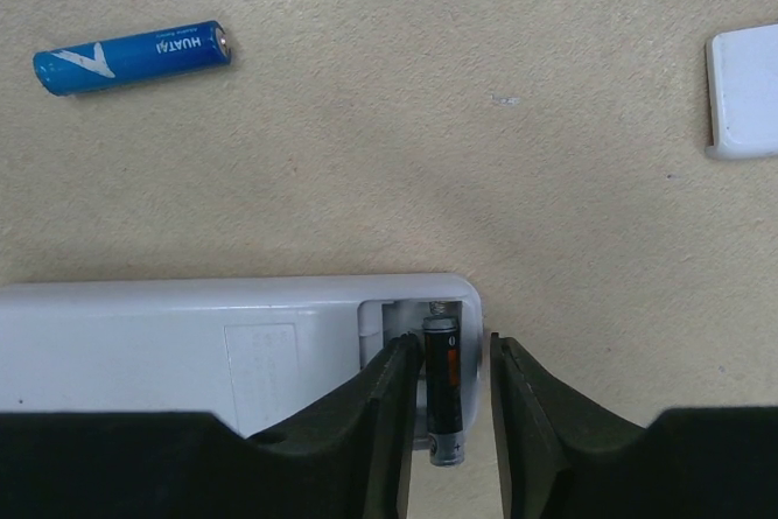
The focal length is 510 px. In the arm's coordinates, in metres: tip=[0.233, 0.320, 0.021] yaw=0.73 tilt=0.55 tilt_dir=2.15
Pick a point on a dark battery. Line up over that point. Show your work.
Dark battery: at (442, 337)
Spot straight below the gripper: (454, 335)
Offset right in the image ~ -0.004 m
Offset up in the image ~ 0.003 m
Image right, in the arm's axes = (cos(yaw), sin(yaw)) = (cos(0.73), sin(0.73)) = (0.745, 0.667)
Image up, in the arm's axes = (-sin(yaw), cos(yaw)) = (-0.667, 0.745)
Move = offset right * image right + offset up * image up = -0.004 * (0.745, 0.667) + 0.003 * (-0.667, 0.745) = (-0.005, 0.000) m
Target = tip + move = (0.233, 0.320) + (-0.005, 0.000) = (0.228, 0.320) m
Distance to move = sqrt((-0.005)**2 + 0.000**2) = 0.005 m
Lined up before the move (within 0.02 m)? 0.005 < 0.02, so yes
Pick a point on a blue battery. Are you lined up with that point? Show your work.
Blue battery: at (92, 67)
Spot straight below the gripper: (454, 335)
Offset right in the image ~ -0.084 m
Offset up in the image ~ 0.074 m
Image right, in the arm's axes = (cos(yaw), sin(yaw)) = (cos(0.73), sin(0.73)) = (0.745, 0.667)
Image up, in the arm's axes = (-sin(yaw), cos(yaw)) = (-0.667, 0.745)
Move = offset right * image right + offset up * image up = -0.084 * (0.745, 0.667) + 0.074 * (-0.667, 0.745) = (-0.112, -0.001) m
Target = tip + move = (0.233, 0.320) + (-0.112, -0.001) = (0.121, 0.319) m
Distance to move = sqrt((-0.112)**2 + (-0.001)**2) = 0.112 m
Lined up (within 0.02 m)? 0.112 >= 0.02, so no
